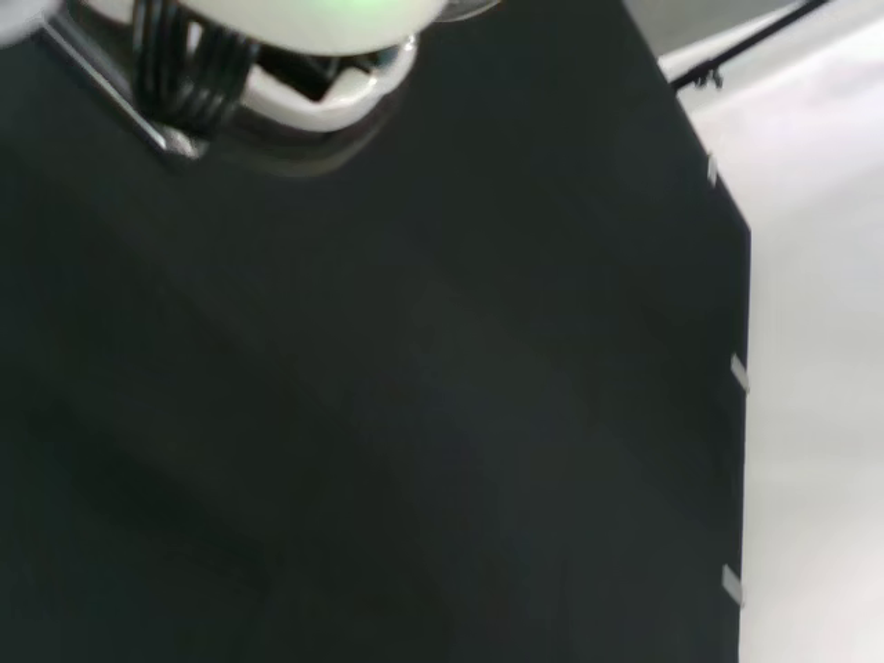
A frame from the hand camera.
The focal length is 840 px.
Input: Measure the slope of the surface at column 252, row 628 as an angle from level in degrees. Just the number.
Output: 0
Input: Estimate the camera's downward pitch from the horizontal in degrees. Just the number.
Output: 36
